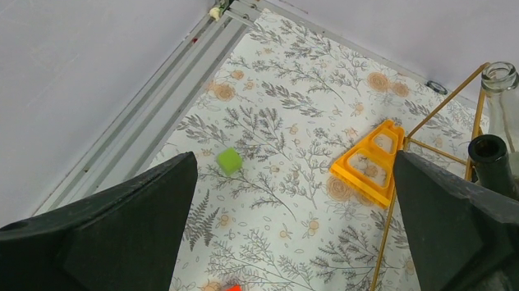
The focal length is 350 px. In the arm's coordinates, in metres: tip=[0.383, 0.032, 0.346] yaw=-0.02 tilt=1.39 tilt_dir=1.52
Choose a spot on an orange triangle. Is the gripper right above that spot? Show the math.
Orange triangle: at (370, 164)
Spot straight below the gripper: (246, 261)
Gap right in the image ≈ 0.173 m
Gap up in the image ≈ 0.139 m
Image right, in the arm's axes = (cos(yaw), sin(yaw)) = (cos(-0.02), sin(-0.02)) = (1.000, -0.020)
Image up, in the arm's axes = (-sin(yaw), cos(yaw)) = (0.020, 1.000)
Move = gap right × image right + gap up × image up = 0.173 × (1.000, -0.020) + 0.139 × (0.020, 1.000) = (0.176, 0.136) m
Target = tip + move = (0.383, 0.032) + (0.176, 0.136) = (0.559, 0.168) m
Length of the move = √(0.176² + 0.136²) = 0.222 m
Lined up (within 0.02 m)? 0.222 ≥ 0.02, so no
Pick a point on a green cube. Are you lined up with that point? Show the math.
Green cube: at (229, 160)
Spot straight below the gripper: (246, 261)
Gap right in the image ≈ -0.033 m
Gap up in the image ≈ 0.121 m
Image right, in the arm's axes = (cos(yaw), sin(yaw)) = (cos(-0.02), sin(-0.02)) = (1.000, -0.020)
Image up, in the arm's axes = (-sin(yaw), cos(yaw)) = (0.020, 1.000)
Move = gap right × image right + gap up × image up = -0.033 × (1.000, -0.020) + 0.121 × (0.020, 1.000) = (-0.031, 0.122) m
Target = tip + move = (0.383, 0.032) + (-0.031, 0.122) = (0.352, 0.154) m
Length of the move = √((-0.031)² + 0.122²) = 0.126 m
Lined up (within 0.02 m)? 0.126 ≥ 0.02, so no
